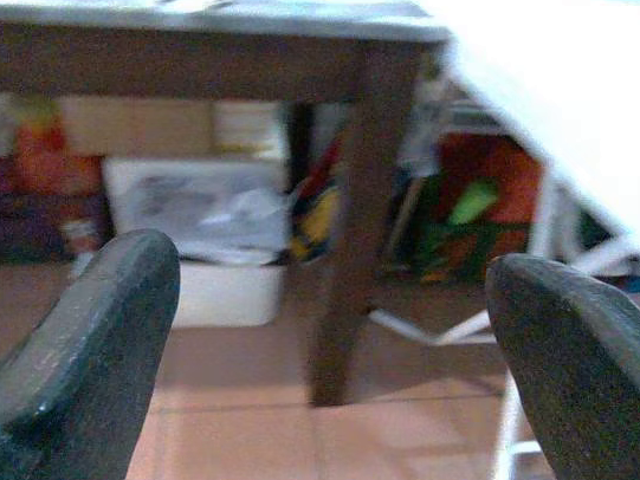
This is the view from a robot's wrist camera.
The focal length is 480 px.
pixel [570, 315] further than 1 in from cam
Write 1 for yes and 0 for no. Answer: 1
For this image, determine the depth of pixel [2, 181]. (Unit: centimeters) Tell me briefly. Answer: The depth of pixel [2, 181] is 102.4 cm.
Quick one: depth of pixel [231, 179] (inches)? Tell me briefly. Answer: Looking through the camera, pixel [231, 179] is about 39.8 in away.
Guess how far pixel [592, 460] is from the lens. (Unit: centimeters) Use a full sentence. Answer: In this image, the depth of pixel [592, 460] is roughly 7.1 cm.
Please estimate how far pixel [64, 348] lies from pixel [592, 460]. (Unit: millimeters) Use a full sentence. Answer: The vector from pixel [64, 348] to pixel [592, 460] has a length of 75 mm.
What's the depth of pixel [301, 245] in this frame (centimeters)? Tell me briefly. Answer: Pixel [301, 245] lies at roughly 117.2 cm from the camera.
